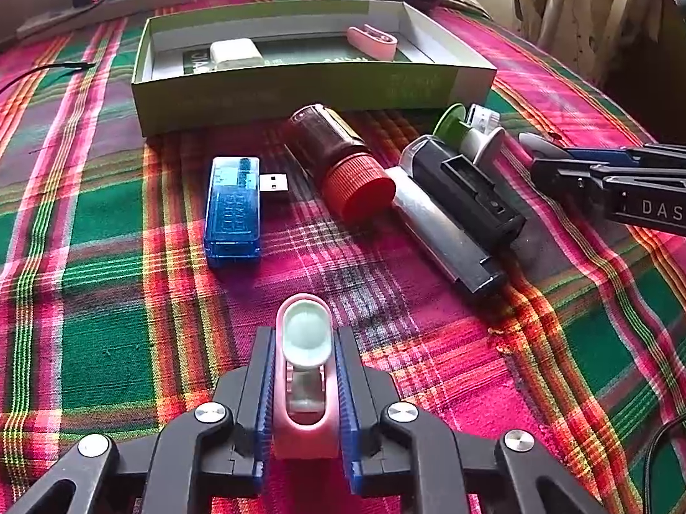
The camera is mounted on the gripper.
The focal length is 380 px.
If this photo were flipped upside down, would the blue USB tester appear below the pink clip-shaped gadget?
Yes.
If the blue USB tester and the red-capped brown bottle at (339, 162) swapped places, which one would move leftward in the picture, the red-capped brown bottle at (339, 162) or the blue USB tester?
The red-capped brown bottle.
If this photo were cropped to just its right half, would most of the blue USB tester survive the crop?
No.
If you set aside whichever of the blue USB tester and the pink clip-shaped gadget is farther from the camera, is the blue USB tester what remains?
No.
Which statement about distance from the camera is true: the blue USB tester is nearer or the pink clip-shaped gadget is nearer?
The pink clip-shaped gadget is nearer.
